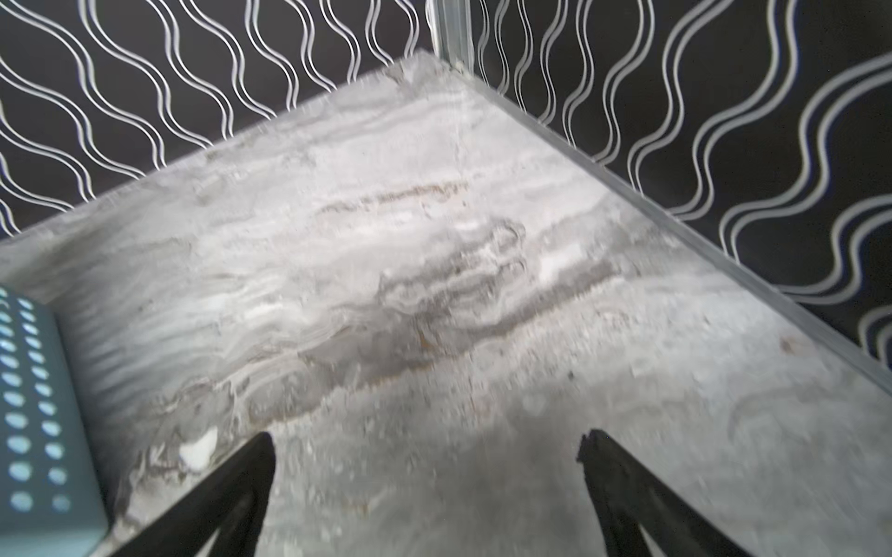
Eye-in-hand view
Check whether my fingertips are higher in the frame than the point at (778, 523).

yes

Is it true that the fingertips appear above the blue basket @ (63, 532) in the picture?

yes

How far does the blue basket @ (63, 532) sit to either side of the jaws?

17.4 centimetres left

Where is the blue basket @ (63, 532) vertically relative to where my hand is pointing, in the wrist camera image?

7.8 centimetres down

